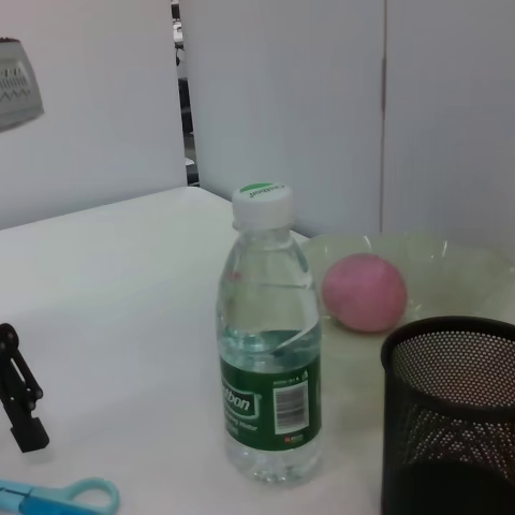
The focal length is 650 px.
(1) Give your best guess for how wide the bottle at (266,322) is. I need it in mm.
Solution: Just about 57 mm.
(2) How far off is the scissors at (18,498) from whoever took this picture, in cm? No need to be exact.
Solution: About 40 cm from the camera.
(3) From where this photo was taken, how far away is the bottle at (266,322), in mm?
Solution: I'd say 353 mm.
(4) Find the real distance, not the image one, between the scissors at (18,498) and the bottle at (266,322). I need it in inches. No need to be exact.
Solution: It's about 7 in.
